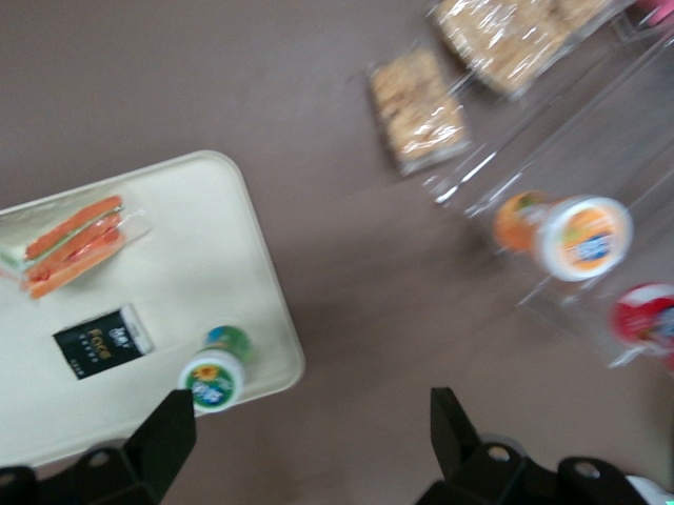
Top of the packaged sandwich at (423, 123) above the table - 0.06 metres
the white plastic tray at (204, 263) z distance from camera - 0.42 metres
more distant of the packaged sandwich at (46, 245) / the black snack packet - the black snack packet
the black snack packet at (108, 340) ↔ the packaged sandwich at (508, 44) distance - 0.47 metres
